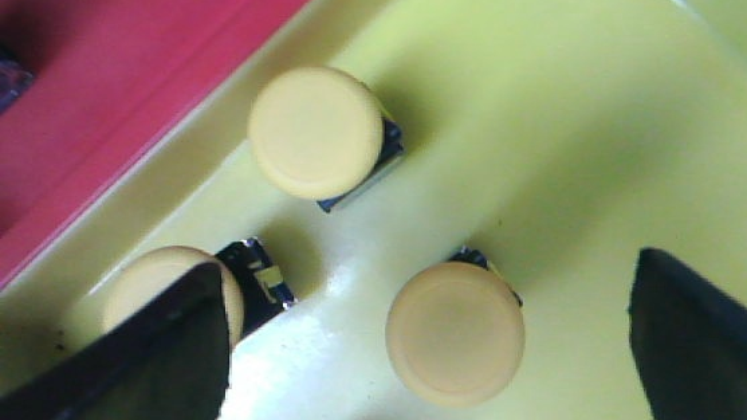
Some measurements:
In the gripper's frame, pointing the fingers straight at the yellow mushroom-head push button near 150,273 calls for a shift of 8.0 cm left and 3.3 cm down.
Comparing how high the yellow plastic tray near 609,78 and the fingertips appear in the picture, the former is higher.
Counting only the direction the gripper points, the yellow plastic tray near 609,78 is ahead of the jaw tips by 14.9 cm.
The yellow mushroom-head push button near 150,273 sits 10.7 cm from the gripper's fingertips.
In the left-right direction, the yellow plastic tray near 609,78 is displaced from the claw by 7.0 cm right.
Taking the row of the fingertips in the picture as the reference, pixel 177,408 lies below it.
